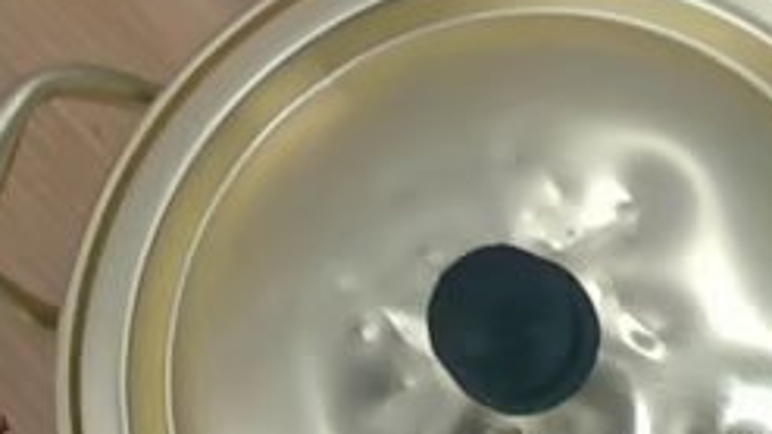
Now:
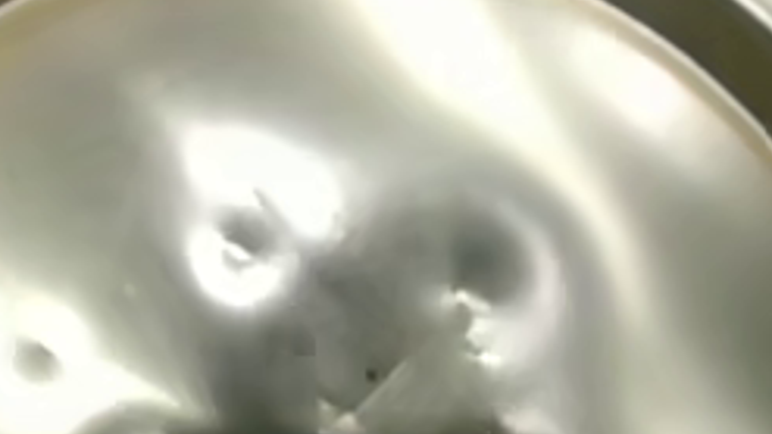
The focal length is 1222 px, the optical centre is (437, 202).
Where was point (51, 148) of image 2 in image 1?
out of view
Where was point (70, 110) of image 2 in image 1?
out of view
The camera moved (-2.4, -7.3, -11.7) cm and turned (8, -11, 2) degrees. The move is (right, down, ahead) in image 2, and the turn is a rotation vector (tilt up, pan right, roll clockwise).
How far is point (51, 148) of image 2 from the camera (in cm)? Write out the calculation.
In image 1: out of view, so can't triangulate
Depth ≈ 14.1 cm
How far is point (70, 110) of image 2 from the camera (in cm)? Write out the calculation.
In image 1: out of view, so can't triangulate
Depth ≈ 14.1 cm
